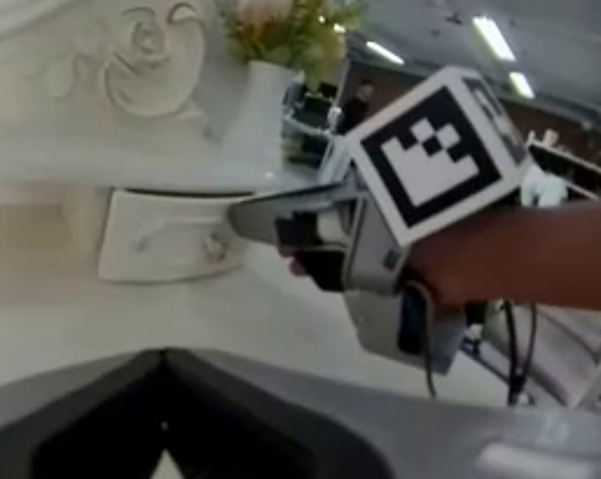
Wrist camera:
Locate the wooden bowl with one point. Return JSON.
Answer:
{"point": null}
Find the drawer. Give the pixel, then the depth in centimeters. Return JSON.
Answer:
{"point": [164, 237], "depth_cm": 28}
